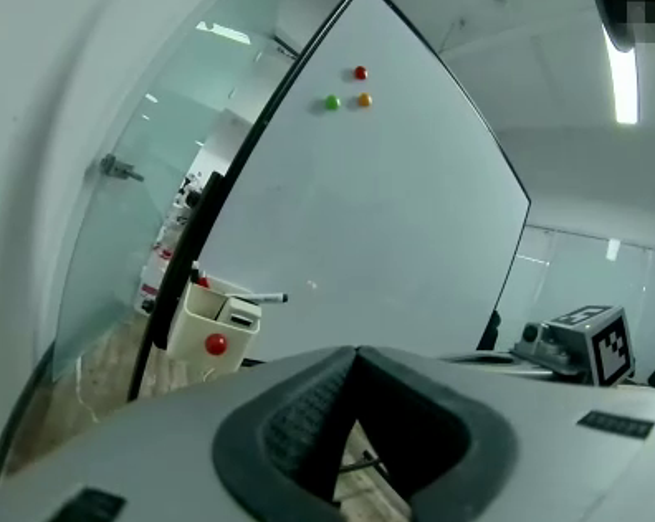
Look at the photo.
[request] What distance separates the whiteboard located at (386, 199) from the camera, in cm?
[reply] 54.9
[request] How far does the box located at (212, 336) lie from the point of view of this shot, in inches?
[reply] 13.6
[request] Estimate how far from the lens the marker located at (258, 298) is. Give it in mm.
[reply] 422
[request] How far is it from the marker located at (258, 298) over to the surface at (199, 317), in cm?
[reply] 10.8
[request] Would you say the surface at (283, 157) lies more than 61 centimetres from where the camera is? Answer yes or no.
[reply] No
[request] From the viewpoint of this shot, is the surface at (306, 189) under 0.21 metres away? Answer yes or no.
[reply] No
